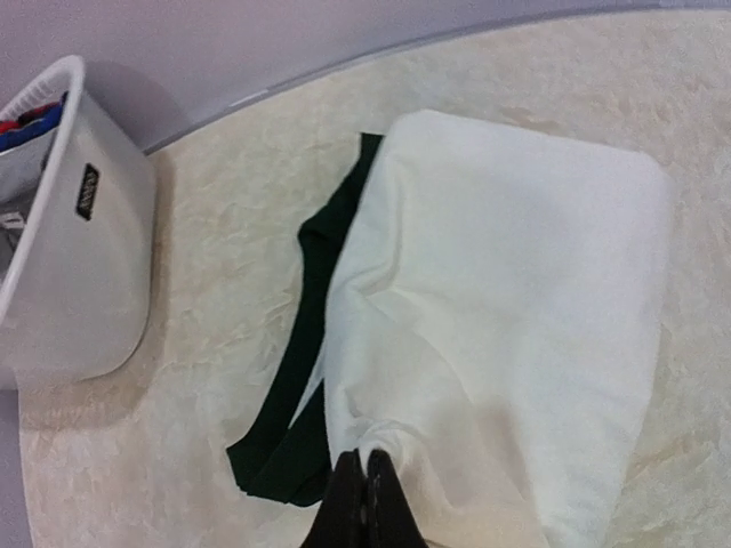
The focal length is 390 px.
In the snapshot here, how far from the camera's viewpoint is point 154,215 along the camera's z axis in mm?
336

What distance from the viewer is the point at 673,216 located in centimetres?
21.6

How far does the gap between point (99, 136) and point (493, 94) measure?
0.322 meters

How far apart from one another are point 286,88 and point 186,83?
0.105m

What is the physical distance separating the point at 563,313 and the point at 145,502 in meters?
0.329

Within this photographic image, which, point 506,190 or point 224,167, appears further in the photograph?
point 224,167

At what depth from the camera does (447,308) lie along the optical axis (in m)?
0.190

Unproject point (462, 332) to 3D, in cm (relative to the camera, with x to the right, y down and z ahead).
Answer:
(4.9, 3.2, 18.5)

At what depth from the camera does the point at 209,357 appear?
0.882ft

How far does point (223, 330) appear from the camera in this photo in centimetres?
27.4

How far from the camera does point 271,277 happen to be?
10.95 inches

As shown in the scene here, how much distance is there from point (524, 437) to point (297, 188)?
237 millimetres

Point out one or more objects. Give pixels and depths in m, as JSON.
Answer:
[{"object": "white cloth", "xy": [503, 297], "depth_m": 0.187}]

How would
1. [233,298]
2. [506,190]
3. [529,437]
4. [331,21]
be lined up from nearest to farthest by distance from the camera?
1. [529,437]
2. [506,190]
3. [233,298]
4. [331,21]

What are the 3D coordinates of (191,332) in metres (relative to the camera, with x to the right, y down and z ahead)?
(-0.134, 0.050, 0.280)

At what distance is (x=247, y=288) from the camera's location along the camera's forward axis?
0.281m

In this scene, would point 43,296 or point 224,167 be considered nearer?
point 43,296

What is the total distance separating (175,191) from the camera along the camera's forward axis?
1.112ft
